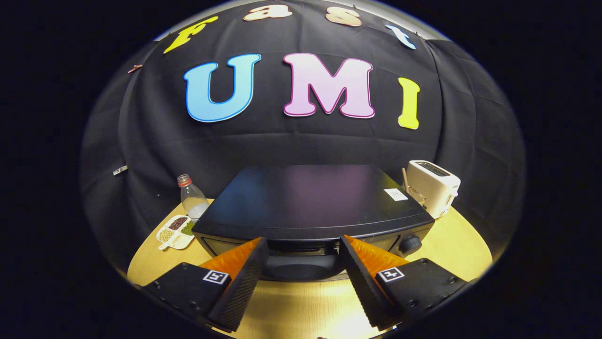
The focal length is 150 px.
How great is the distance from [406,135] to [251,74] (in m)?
0.723

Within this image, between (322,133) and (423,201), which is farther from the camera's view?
(322,133)

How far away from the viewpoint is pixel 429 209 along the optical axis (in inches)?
14.25

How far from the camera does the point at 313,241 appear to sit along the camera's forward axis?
5.63 inches

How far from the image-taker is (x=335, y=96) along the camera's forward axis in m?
0.492

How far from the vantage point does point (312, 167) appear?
12.50 inches

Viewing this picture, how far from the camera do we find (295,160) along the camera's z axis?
22.73 inches

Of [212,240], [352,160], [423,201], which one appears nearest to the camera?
[212,240]

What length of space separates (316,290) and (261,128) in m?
0.566

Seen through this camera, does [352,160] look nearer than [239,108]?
No

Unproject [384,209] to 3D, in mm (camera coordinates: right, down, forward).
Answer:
(108, 52, 186)

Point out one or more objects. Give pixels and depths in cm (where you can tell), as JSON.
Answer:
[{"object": "clear plastic bottle", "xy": [193, 197]}, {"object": "glossy plastic-looking toaster", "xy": [432, 187], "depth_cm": 35.0}, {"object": "toaster oven", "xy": [312, 200], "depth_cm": 21.0}, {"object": "smooth pale wood-look table", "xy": [291, 306]}]

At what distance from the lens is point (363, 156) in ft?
1.984

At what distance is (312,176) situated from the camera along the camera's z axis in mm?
282

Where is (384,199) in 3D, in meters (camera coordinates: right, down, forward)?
(0.118, 0.041, 0.207)

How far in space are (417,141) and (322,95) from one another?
0.537 m

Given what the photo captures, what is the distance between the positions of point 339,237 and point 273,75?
58.8 centimetres

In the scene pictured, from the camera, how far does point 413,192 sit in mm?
407
